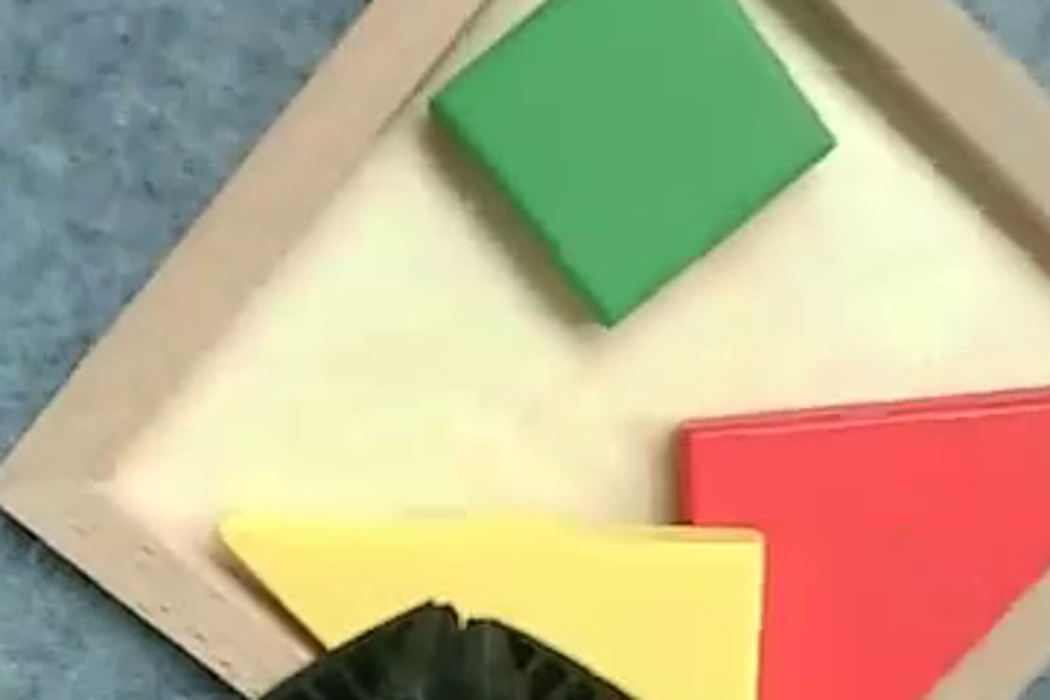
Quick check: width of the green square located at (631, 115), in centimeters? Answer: 3.5 cm.
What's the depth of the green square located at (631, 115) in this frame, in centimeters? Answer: 15.5 cm.
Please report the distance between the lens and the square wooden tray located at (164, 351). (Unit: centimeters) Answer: 16.6 cm.
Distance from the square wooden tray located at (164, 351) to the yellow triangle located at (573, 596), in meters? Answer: 0.060 m.
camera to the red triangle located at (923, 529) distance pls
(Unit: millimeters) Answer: 168 mm.
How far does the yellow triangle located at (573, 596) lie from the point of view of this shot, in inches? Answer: 6.4 in.
